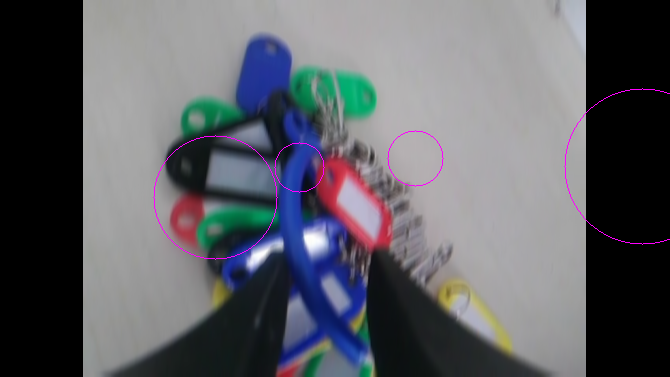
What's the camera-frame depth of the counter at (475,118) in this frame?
22.3 cm
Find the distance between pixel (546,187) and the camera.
22.9 cm
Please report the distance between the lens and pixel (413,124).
20.2 cm
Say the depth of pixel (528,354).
18.7 cm
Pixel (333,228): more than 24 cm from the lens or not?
Nope
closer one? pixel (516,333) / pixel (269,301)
Pixel (269,301)
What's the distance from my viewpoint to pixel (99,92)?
14.5 cm
